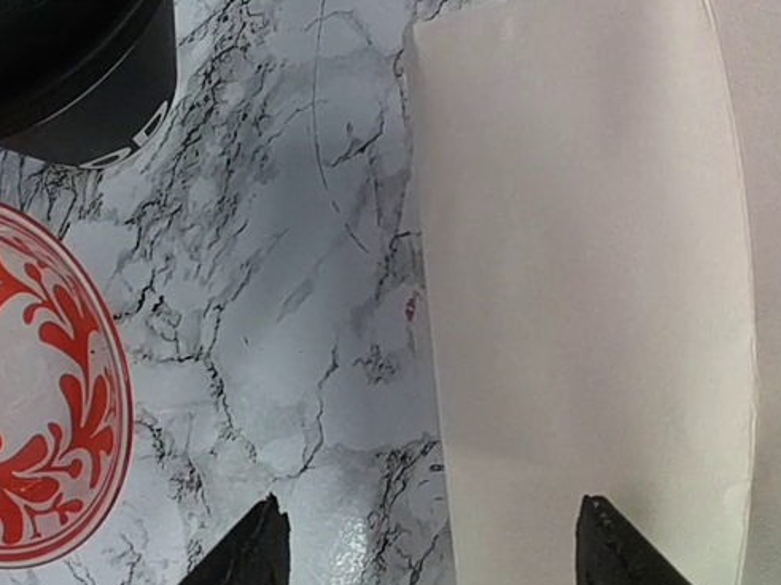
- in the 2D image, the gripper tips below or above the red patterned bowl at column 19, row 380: below
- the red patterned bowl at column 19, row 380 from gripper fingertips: 16 cm
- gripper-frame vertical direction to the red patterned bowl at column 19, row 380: down
